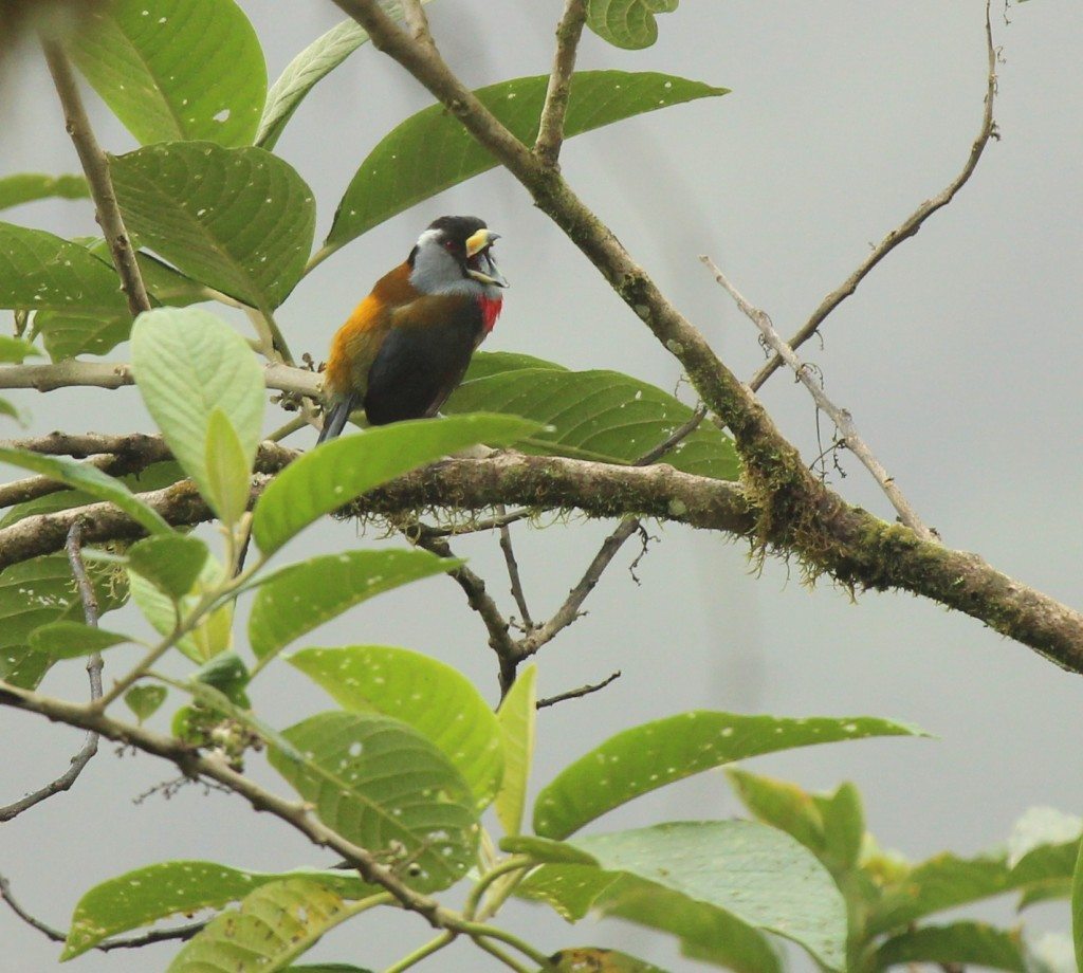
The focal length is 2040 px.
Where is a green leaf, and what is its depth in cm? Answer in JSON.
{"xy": [458, 151], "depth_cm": 134.9}
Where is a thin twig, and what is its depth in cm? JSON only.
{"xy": [825, 404], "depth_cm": 127.1}
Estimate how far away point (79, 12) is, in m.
0.78
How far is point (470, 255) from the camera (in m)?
1.82
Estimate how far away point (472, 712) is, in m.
0.94
